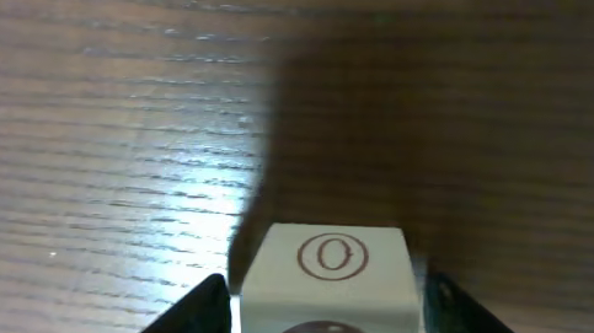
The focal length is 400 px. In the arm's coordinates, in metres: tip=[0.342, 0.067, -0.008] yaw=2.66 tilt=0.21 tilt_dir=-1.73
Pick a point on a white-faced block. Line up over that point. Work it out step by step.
White-faced block: pixel (325, 302)
Where the gripper would land: (317, 306)
Error right in the picture ≈ 0.003 m
Error up in the picture ≈ 0.016 m
Picture right, in the arm's axes = (cos(yaw), sin(yaw)) = (cos(2.66), sin(2.66)) = (-0.886, 0.463)
Picture up, in the arm's axes = (-sin(yaw), cos(yaw)) = (-0.463, -0.886)
Move = error right × picture right + error up × picture up = 0.003 × (-0.886, 0.463) + 0.016 × (-0.463, -0.886) = (-0.010, -0.013) m
Goal = tip + move = (0.342, 0.067) + (-0.010, -0.013) = (0.332, 0.054) m
Distance to move = √((-0.010)² + (-0.013)²) = 0.016 m
Lined up before moving (within 0.02 m)? 0.016 < 0.02, so yes
